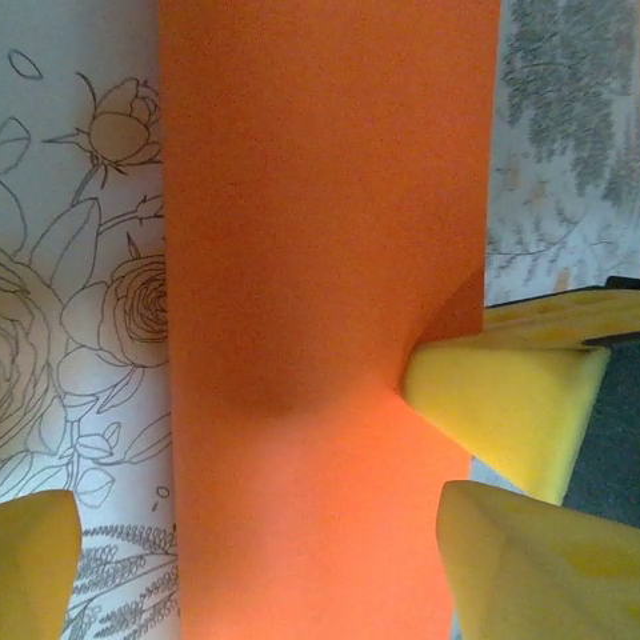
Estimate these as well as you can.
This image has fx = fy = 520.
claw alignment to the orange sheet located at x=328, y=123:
right 1.4 cm and up 6.2 cm
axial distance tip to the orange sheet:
4.0 cm
